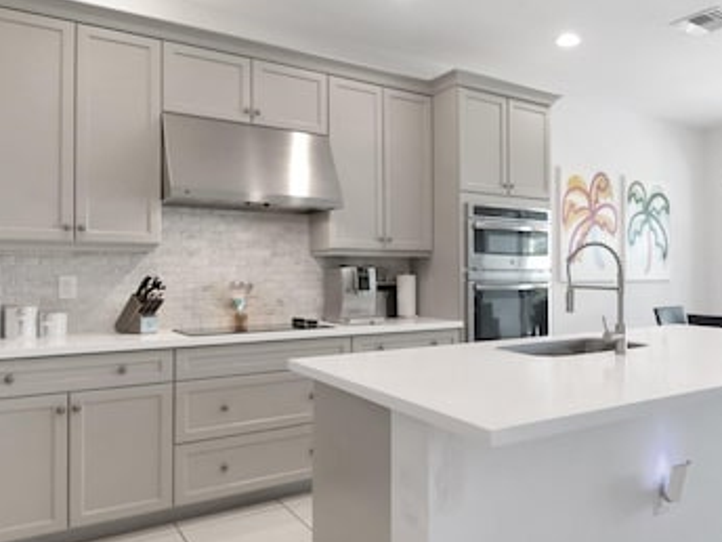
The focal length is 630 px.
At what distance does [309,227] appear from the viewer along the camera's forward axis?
4119mm

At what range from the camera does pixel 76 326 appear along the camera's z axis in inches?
140

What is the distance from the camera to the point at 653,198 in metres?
5.67

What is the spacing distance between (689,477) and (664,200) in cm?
437

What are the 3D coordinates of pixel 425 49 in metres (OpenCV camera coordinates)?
(0.45, -1.50, 4.25)

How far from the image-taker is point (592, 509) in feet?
6.02

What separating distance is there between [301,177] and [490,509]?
2.42 m

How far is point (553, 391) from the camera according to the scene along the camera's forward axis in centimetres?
158

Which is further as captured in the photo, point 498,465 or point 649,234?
point 649,234

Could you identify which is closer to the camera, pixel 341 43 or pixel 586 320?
pixel 341 43

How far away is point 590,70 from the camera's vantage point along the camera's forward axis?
14.9 feet

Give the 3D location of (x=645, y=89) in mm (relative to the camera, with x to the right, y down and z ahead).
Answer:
(2342, -1502, 4895)

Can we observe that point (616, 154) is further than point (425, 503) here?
Yes

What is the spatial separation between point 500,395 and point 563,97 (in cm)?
419

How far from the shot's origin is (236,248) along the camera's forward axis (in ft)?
12.8

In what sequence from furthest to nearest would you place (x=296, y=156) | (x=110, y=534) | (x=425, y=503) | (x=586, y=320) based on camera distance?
1. (x=586, y=320)
2. (x=296, y=156)
3. (x=110, y=534)
4. (x=425, y=503)

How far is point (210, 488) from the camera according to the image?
10.5ft

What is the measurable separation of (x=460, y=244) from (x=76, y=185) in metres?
2.07

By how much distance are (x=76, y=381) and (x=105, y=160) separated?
3.53 feet

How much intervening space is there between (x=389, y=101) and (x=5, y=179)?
2093 millimetres

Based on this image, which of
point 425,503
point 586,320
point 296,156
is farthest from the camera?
point 586,320

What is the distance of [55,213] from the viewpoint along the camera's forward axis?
3.23m

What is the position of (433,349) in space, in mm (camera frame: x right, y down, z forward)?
(285, 300, 2411)
